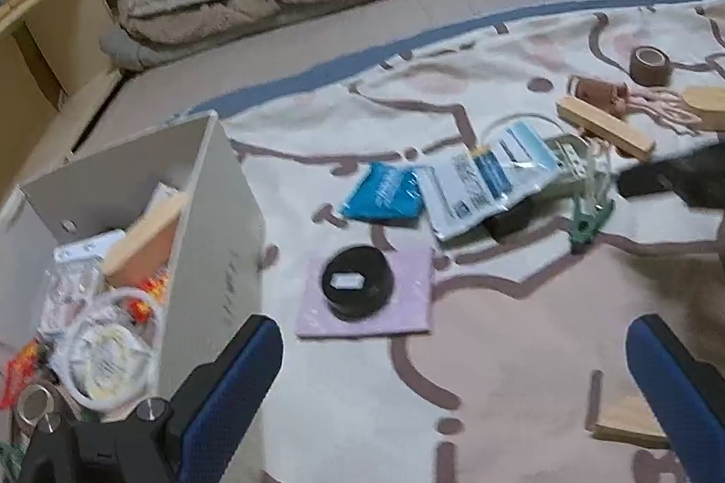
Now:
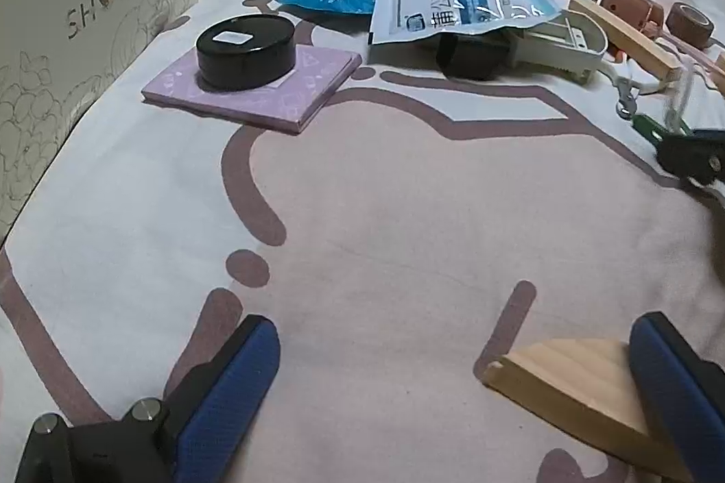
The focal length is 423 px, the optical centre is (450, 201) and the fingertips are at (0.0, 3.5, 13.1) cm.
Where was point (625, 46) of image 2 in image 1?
[607, 135]
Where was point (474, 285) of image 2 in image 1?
[570, 385]
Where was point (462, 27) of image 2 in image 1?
[497, 205]
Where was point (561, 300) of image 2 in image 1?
[619, 373]
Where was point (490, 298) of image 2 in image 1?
[581, 387]
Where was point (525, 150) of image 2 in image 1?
[570, 281]
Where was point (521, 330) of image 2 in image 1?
[601, 400]
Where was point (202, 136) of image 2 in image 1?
[369, 357]
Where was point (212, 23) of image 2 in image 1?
[316, 263]
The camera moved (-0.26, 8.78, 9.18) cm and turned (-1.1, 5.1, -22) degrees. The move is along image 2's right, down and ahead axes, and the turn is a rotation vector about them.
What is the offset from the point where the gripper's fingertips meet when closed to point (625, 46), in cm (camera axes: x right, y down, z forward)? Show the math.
Match in image 1: (607, 135)
Lens distortion: too large to triangulate
Depth ≈ 24.4 cm
Right of the camera ≈ 11.4 cm
Down from the camera ≈ -10.1 cm
From the fingertips = (right, down, depth) − fingertips = (11.4, -10.1, 24.4) − (0.0, 3.5, 13.1) = (11.4, -13.6, 11.3) cm
Between the fingers? no
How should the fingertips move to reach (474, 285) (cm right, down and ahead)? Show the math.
Match in image 1: (570, 385)
Lens distortion: too large to triangulate
Depth ≈ 12.3 cm
Right of the camera = (x − centre x) × depth / focal length = (474 − 450) × 12.3 / 423 = 0.7 cm
Down from the camera = (y − centre y) × depth / focal length = (285 − 201) × 12.3 / 423 = 2.4 cm
From the fingertips = (right, down, depth) − fingertips = (0.7, 2.4, 12.3) − (0.0, 3.5, 13.1) = (0.7, -1.1, -0.8) cm
Between the fingers? maybe
